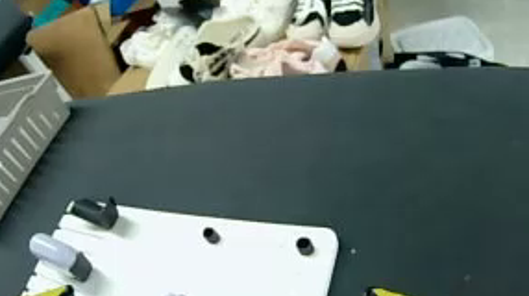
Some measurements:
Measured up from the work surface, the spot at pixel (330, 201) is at 0 mm.
